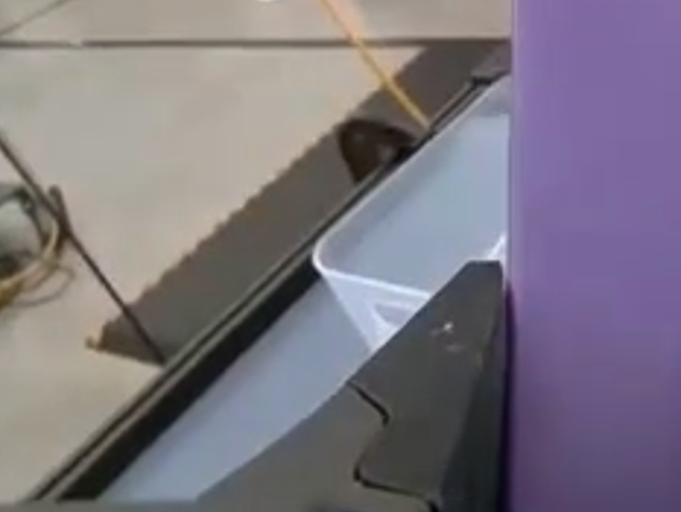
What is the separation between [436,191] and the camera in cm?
52.0

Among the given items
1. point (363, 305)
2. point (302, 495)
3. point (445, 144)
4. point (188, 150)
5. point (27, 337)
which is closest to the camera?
point (302, 495)

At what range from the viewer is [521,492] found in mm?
93

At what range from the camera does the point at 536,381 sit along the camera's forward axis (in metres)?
0.095

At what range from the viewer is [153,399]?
1.769 feet

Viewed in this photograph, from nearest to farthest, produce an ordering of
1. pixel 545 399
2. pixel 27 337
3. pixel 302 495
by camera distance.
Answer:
1. pixel 302 495
2. pixel 545 399
3. pixel 27 337

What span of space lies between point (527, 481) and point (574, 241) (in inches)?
0.98

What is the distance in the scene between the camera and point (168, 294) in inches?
94.44

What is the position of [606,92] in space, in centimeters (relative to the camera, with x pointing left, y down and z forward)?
(-3.0, -1.9, 10.4)

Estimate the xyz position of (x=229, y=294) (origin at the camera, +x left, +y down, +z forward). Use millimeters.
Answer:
(240, 82, 2281)

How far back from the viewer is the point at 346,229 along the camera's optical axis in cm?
46.9

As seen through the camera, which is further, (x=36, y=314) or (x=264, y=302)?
(x=36, y=314)

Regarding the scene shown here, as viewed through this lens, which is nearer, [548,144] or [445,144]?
[548,144]

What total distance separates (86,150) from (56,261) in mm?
724

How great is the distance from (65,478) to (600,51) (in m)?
0.458

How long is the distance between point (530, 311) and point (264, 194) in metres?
2.555

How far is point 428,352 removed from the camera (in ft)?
0.276

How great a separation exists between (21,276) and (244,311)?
7.632 ft

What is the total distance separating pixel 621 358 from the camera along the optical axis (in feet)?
0.311

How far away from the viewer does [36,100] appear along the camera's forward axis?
4.067 metres

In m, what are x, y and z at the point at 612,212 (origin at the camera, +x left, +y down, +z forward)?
(-0.029, -0.005, 0.099)

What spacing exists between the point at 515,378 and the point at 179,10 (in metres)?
4.493

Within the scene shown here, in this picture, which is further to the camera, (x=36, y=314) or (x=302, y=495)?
(x=36, y=314)
